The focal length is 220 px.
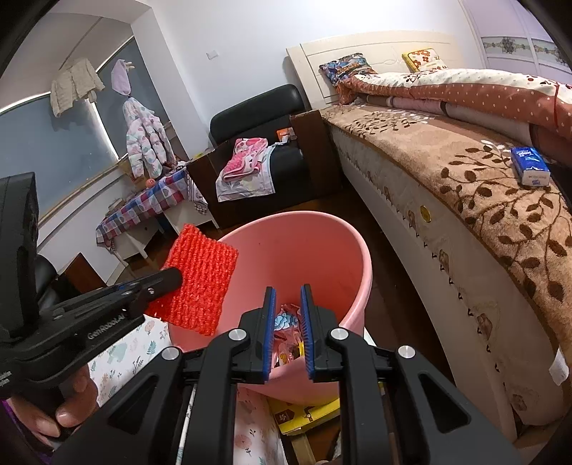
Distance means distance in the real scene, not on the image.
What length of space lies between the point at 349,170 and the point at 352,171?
0.222 feet

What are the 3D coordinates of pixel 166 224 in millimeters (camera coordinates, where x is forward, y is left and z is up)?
(2060, 1259, 120)

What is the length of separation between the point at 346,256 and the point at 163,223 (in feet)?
7.445

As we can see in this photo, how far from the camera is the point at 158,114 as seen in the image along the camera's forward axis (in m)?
1.646

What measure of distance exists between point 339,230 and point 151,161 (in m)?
1.781

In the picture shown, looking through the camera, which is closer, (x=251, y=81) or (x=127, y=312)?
(x=127, y=312)

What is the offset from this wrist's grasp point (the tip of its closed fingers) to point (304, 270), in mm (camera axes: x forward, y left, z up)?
(197, -24, -15)

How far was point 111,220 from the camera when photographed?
1.507 m

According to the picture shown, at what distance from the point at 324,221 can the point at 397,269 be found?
605 millimetres

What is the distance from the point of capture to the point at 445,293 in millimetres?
362

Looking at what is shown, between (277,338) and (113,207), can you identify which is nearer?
(277,338)

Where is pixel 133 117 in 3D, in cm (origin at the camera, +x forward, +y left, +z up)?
(129.5, 127.2, 97.7)

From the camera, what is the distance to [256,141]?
56.46 inches

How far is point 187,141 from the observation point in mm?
1755

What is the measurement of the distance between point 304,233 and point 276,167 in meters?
1.052

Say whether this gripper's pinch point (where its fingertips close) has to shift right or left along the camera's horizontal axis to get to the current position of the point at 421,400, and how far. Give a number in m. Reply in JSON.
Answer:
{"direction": "right", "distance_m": 0.038}

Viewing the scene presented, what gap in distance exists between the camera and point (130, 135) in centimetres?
131.5

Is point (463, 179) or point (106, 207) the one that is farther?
point (106, 207)

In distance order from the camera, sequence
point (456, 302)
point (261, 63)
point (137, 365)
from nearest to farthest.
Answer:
point (137, 365), point (456, 302), point (261, 63)

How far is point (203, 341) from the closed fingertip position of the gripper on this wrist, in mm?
153

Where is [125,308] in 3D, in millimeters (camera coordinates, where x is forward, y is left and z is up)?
(85, 82, -36)

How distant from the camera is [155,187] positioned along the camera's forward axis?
1.373 m

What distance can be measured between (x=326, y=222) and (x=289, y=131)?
1.373 meters

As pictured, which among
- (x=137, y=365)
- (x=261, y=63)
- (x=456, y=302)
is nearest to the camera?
(x=137, y=365)

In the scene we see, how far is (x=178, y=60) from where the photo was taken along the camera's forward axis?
1344mm

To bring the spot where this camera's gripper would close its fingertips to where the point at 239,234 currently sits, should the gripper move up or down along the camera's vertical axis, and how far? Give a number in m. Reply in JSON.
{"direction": "up", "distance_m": 0.039}

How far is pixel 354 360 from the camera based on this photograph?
2.47 inches
